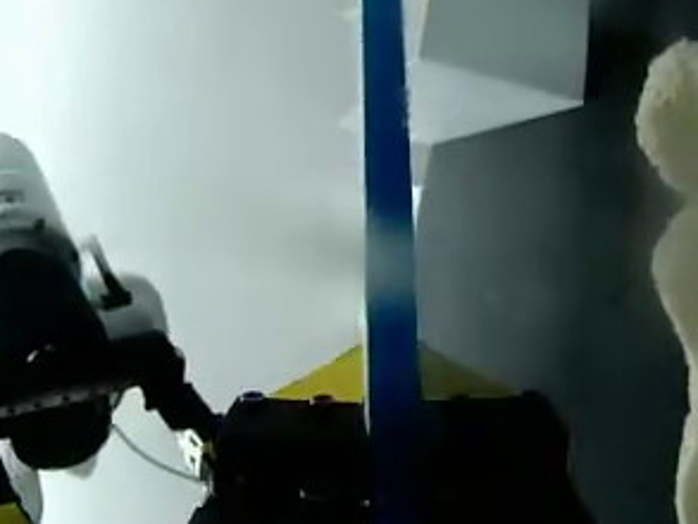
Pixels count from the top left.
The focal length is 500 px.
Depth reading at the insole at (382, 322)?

8.0cm from the camera.

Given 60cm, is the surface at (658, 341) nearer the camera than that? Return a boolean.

true

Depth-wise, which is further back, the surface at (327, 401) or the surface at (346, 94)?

The surface at (346, 94).

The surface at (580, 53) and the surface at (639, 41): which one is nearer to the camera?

I'd say the surface at (639, 41).

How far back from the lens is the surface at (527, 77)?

That's 33.3cm.

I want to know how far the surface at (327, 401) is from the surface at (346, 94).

Straight line: 155.8cm.

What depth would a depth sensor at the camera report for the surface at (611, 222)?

I'd estimate 30.6cm.

